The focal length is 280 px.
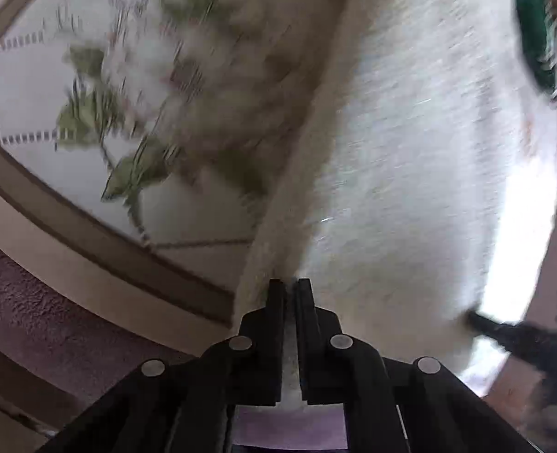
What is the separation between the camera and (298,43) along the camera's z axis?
0.157 metres

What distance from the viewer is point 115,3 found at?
0.106 m

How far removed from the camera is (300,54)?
0.523ft

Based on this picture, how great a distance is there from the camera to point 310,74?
6.51 inches

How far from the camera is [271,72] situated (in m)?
0.158

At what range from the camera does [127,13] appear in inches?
4.47

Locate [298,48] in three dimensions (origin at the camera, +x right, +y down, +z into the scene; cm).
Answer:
(1.3, -11.6, 15.8)

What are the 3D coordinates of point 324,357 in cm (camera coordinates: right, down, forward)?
(1.4, 3.9, 7.8)

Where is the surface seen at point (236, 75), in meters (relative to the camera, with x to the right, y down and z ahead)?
(-0.026, -0.091, 0.153)

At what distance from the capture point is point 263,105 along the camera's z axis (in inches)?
6.44

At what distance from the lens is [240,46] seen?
0.480ft

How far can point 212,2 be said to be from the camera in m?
0.131
